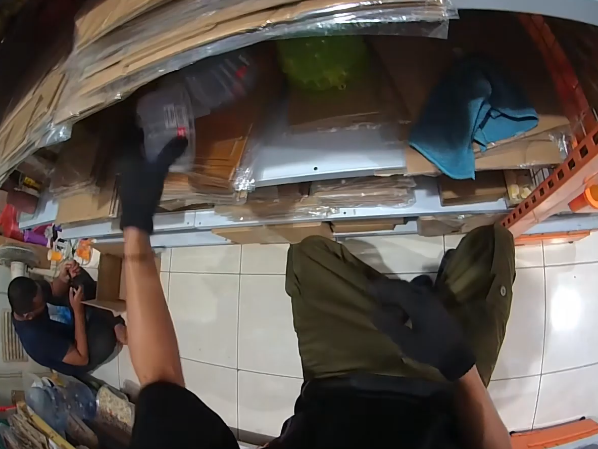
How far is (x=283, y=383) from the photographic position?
3.564 feet

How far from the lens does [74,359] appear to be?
1.207 metres

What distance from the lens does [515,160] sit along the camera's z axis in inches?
14.82

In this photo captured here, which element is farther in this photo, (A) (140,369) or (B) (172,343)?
(B) (172,343)

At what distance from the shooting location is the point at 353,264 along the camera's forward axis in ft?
2.397

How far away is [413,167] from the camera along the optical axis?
427 mm

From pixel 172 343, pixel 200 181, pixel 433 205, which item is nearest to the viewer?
pixel 172 343

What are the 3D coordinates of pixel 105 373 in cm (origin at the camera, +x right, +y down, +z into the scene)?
(-136.7, 102.8, 167.7)

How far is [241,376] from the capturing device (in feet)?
3.800

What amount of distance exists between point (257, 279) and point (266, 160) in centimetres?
76.3

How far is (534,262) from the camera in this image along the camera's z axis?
87.8 centimetres

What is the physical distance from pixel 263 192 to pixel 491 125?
0.527m

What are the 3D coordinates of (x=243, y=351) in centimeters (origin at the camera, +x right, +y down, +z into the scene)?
(-22.8, 51.8, 118.3)

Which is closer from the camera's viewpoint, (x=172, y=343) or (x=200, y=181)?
(x=172, y=343)

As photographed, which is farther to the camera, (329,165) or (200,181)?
(200,181)

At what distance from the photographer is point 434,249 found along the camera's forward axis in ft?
3.317

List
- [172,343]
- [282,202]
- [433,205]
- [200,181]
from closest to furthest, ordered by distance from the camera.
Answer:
[172,343] < [200,181] < [433,205] < [282,202]

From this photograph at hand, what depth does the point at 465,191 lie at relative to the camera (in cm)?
58.9

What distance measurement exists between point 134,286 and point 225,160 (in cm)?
27.2

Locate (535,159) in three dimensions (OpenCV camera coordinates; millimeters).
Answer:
(362, -104, 366)

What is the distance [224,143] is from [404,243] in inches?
29.67

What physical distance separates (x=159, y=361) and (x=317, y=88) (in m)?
0.495

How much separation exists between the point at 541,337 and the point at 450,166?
924 millimetres
